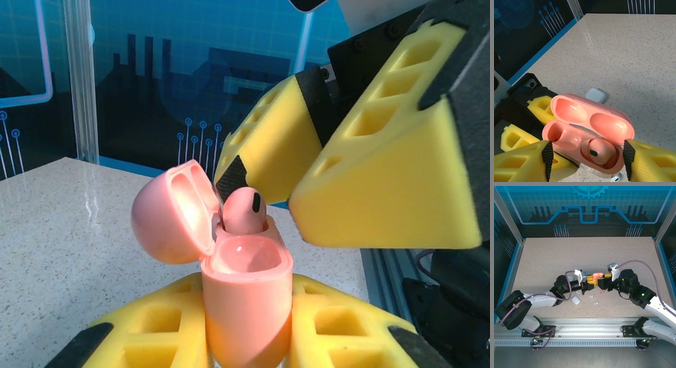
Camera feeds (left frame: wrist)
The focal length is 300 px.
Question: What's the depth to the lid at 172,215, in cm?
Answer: 5.8 cm

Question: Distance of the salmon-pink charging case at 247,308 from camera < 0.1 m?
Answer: Yes

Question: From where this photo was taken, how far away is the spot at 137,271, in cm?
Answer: 41.0 cm

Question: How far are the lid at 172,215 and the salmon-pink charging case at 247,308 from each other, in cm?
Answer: 2.4 cm

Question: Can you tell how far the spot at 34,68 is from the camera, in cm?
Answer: 60.7 cm

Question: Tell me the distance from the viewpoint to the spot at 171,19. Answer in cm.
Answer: 62.5 cm

